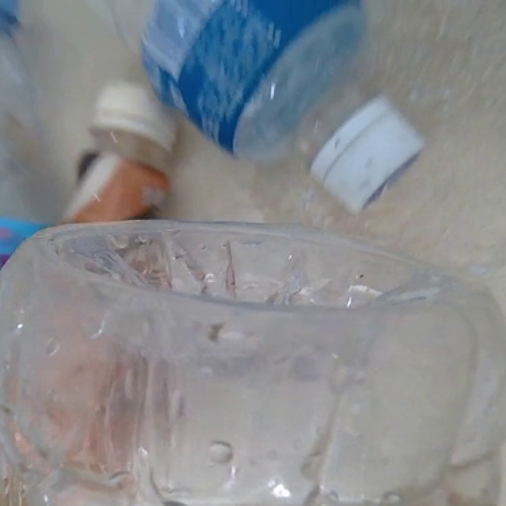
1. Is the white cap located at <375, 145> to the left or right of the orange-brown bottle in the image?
right
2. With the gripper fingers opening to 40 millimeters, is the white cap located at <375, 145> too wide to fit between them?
nope
